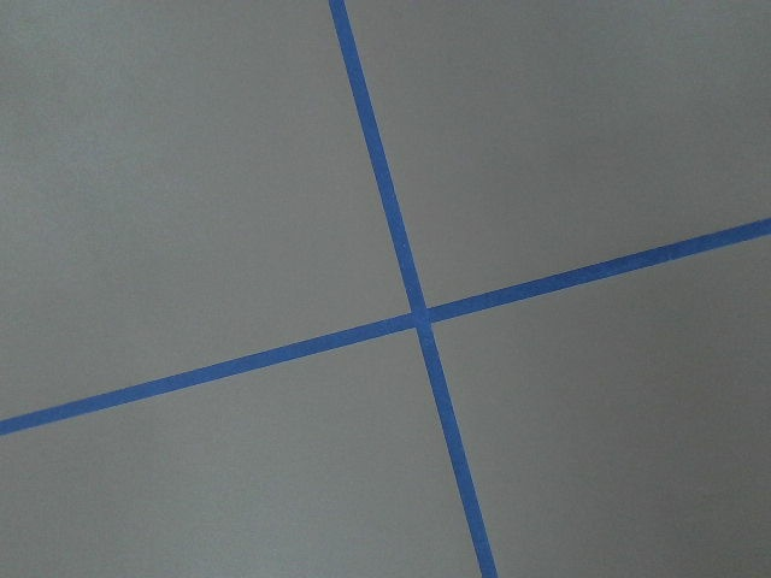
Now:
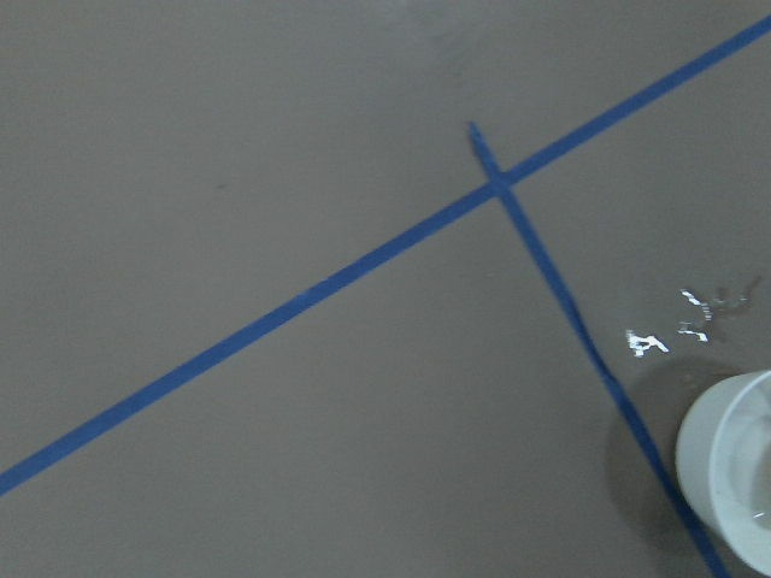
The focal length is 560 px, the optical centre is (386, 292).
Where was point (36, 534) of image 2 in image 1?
[556, 331]
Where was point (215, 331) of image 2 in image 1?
[749, 211]
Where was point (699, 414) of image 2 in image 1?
out of view
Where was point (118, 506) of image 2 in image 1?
[625, 332]
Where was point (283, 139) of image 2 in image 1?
out of view
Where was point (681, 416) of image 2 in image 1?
out of view
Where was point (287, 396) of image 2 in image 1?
out of view
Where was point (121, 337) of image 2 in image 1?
[669, 193]
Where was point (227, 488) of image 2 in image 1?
[718, 348]
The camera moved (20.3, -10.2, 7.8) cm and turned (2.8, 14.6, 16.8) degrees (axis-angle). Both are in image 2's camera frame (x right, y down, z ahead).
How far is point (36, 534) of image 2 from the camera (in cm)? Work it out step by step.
Match in image 1: (556, 331)
Lens distortion: small
With the camera's turn undone = (556, 331) rotated by (-2.8, -14.6, -16.8) degrees = (418, 328)
Parallax in x = 418 - 36 = 382 px
Pixels from centre = 418 - 386 = 32 px
Depth = (focal length * move right - pixels from centre * move ahead) / parallax = (560 * 20.3 - 32 * 7.8) / 382 = (11368 - 249.6) / 382 = 11118.4 / 382 = 29.1 cm
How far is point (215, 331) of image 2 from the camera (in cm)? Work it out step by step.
Match in image 1: (749, 211)
Lens distortion: small
With the camera's turn undone = (749, 211) rotated by (-2.8, -14.6, -16.8) degrees = (542, 176)
Parallax in x = 542 - 215 = 327 px
Pixels from centre = 542 - 386 = 156 px
Depth = (focal length * move right - pixels from centre * move ahead) / parallax = (560 * 20.3 - 156 * 7.8) / 327 = (11368 - 1216.8) / 327 = 10151.2 / 327 = 31.0 cm
